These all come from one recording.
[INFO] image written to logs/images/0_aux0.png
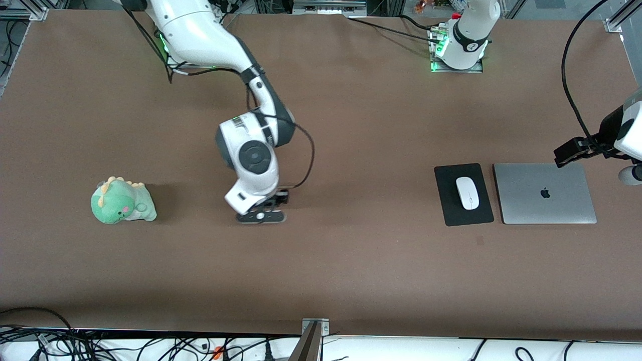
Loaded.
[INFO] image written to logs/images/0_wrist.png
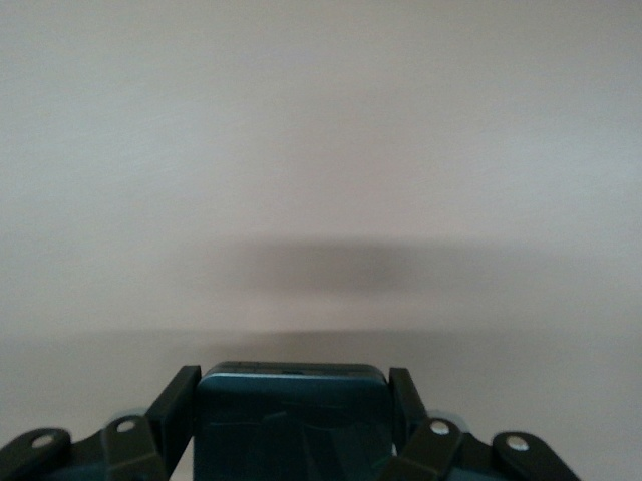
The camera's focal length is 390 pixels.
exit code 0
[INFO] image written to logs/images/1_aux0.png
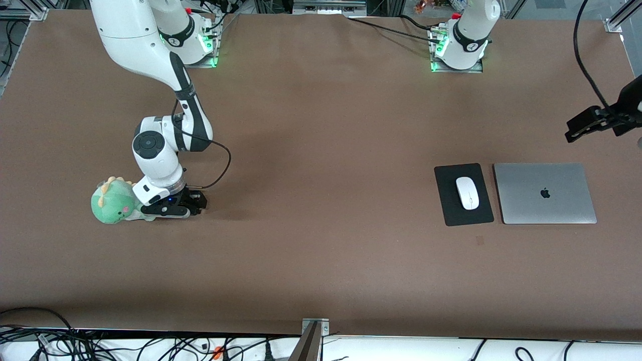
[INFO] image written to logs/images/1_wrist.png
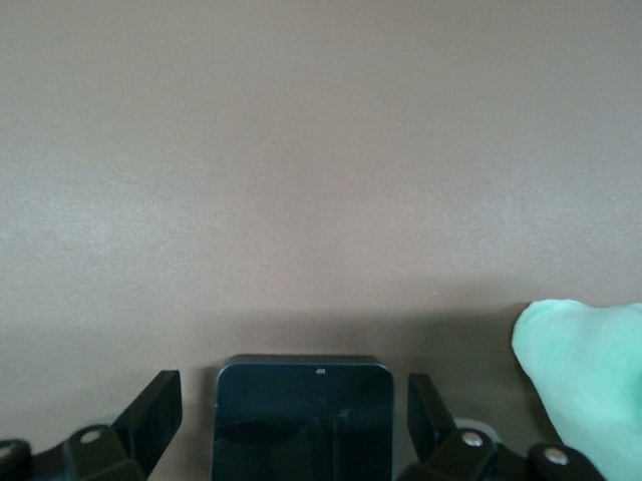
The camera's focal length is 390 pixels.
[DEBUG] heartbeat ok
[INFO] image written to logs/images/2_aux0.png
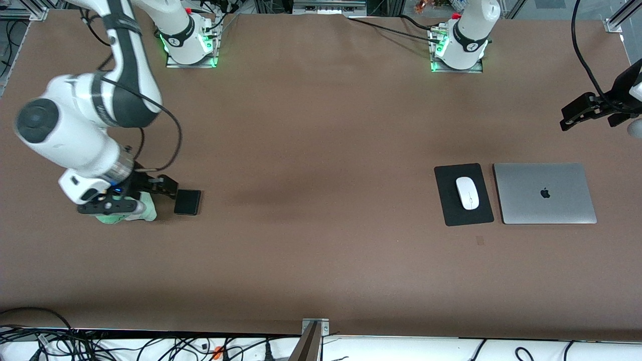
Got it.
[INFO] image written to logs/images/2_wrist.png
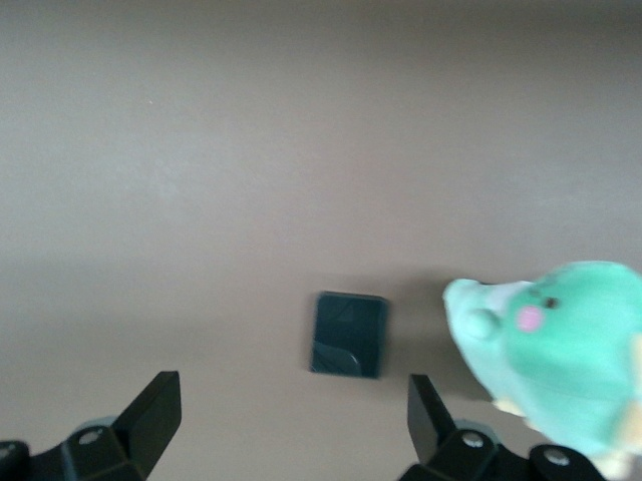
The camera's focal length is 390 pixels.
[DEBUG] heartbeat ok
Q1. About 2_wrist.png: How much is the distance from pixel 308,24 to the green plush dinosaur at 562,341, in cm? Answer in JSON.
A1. {"value_cm": 36.1}

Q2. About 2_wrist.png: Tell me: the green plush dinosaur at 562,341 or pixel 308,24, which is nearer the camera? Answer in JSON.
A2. {"value": "green plush dinosaur at 562,341"}

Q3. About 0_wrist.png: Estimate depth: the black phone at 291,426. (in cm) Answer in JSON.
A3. {"value_cm": 14.0}

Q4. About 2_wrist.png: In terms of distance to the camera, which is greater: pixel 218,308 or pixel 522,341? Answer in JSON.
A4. {"value": "pixel 218,308"}

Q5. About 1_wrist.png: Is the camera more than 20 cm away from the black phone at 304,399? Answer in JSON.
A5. {"value": false}

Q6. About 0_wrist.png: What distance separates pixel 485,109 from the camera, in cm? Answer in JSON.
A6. {"value_cm": 23.5}

